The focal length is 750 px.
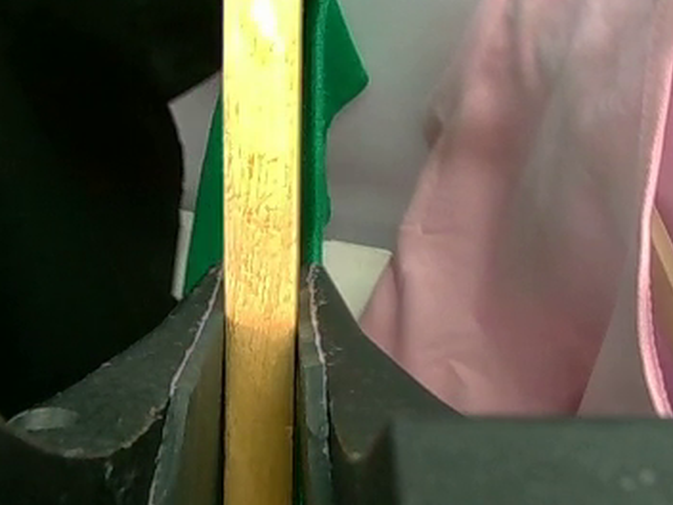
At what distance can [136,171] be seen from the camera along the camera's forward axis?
447 mm

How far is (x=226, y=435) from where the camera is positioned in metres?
0.12

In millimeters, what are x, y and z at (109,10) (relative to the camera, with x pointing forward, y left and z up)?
(369, 116, 123)

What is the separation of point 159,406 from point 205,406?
1.7cm

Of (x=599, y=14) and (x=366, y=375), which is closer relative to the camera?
(x=366, y=375)

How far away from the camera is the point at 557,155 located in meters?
0.31

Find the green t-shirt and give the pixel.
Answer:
(335, 73)

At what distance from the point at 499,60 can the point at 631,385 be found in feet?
0.58

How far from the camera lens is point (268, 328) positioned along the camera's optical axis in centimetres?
11.8

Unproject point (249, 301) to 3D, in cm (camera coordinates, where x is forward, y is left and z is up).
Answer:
(11.7, 1.4, -0.8)

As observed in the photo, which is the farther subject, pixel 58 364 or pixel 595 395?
pixel 58 364

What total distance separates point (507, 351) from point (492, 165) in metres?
0.12

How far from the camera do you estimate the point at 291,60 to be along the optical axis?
11.2 cm

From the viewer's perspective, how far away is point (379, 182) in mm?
567

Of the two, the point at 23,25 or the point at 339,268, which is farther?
the point at 339,268

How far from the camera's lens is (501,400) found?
45.5 cm

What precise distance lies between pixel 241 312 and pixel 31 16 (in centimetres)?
25.3

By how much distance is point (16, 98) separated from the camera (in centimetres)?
30.5

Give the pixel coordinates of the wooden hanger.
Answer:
(262,113)
